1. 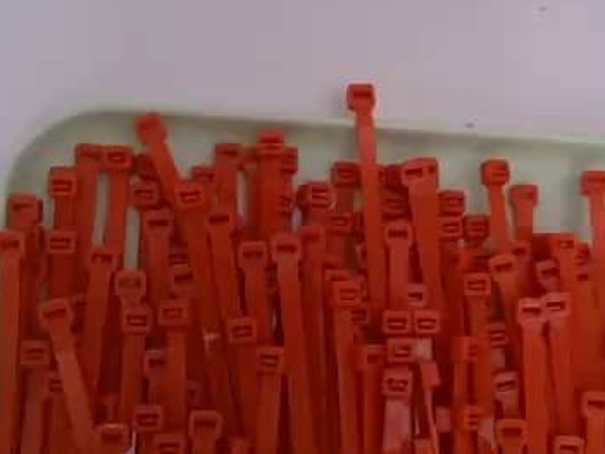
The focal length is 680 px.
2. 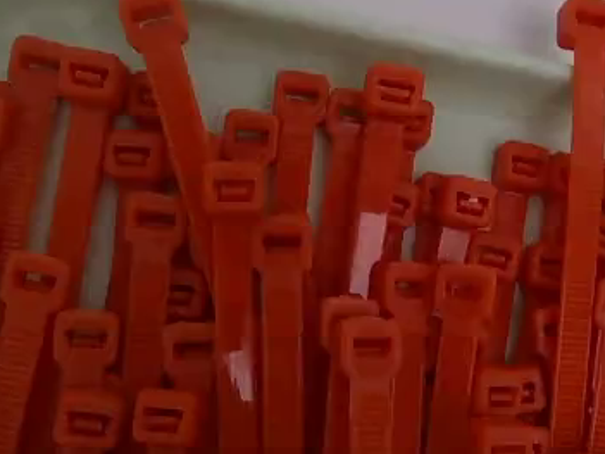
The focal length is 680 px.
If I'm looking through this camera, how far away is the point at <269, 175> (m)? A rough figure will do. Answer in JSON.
{"value_m": 0.12}
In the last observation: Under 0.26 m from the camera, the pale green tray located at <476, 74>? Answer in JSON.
{"value": true}
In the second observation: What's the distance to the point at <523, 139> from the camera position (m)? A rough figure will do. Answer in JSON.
{"value_m": 0.12}
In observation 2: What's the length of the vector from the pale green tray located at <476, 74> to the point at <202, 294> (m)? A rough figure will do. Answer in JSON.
{"value_m": 0.06}
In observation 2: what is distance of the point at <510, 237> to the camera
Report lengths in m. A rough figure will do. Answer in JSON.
{"value_m": 0.12}
